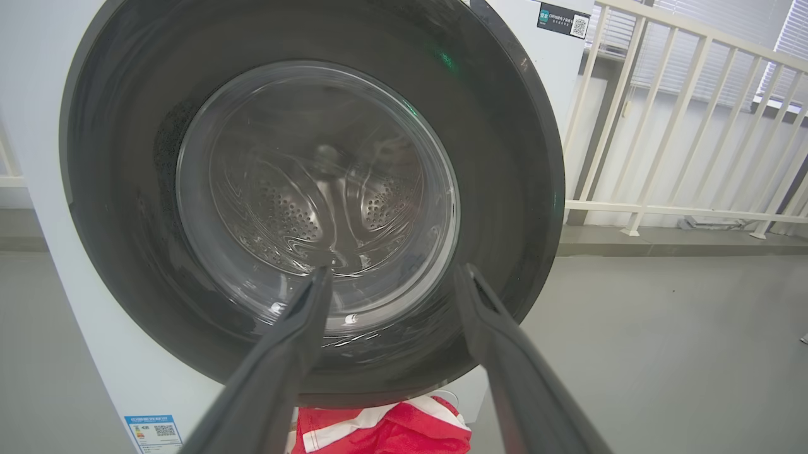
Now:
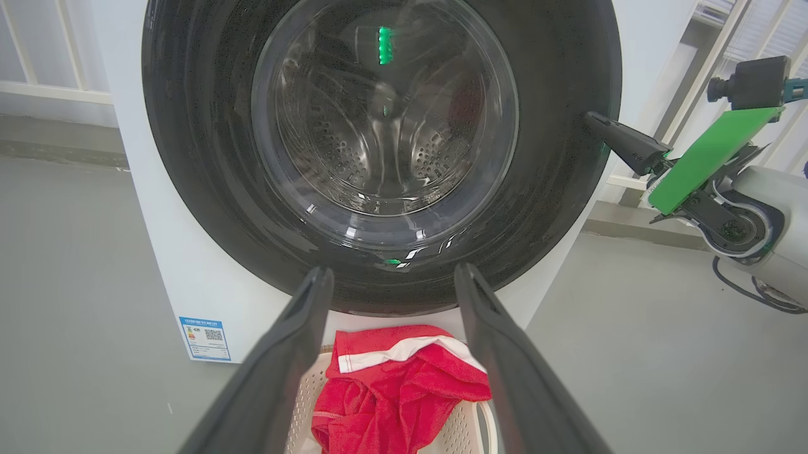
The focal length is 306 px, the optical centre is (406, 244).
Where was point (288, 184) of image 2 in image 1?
[229, 261]
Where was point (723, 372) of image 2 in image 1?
[689, 373]
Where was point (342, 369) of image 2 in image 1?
[308, 448]
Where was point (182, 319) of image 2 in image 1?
[127, 418]
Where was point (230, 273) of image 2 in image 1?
[175, 362]
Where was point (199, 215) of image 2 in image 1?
[134, 308]
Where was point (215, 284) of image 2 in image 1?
[160, 376]
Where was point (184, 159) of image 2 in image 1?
[111, 254]
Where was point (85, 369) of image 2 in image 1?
out of view
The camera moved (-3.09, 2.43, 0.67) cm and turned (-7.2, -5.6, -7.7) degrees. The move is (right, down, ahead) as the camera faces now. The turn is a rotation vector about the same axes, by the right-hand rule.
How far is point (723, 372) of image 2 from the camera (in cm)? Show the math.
Match in image 1: (689, 373)
Lens distortion: too large to triangulate
Depth by eye: about 79.2 cm
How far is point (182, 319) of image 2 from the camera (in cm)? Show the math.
Match in image 1: (127, 418)
Lens distortion: too large to triangulate
Depth by eye: about 49.7 cm
